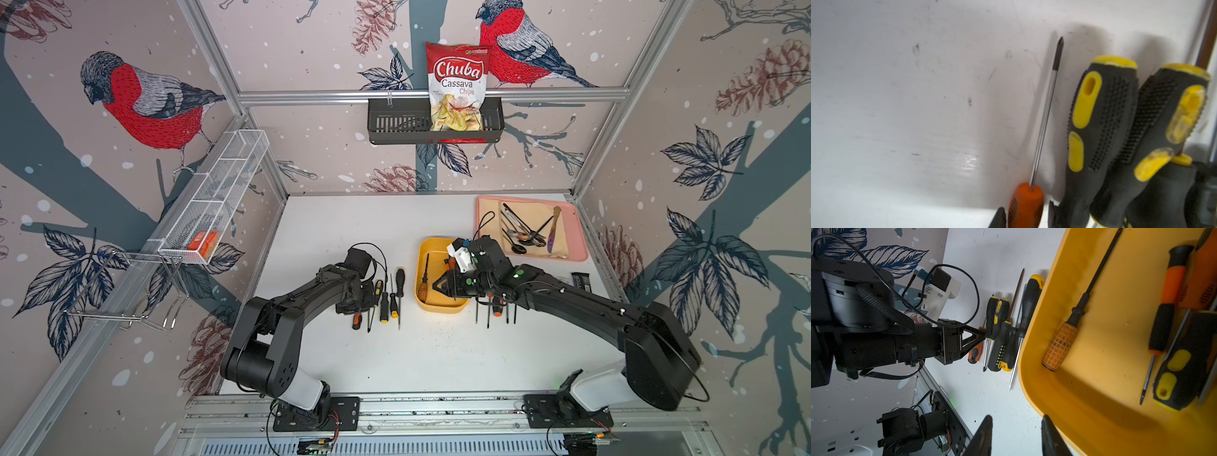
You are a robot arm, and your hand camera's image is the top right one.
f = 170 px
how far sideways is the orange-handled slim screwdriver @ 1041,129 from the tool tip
Right 0.8 cm.

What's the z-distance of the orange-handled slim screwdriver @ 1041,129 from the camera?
About 9.0 cm.

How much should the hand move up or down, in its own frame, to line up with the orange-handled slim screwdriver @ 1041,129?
Up 4.3 cm.

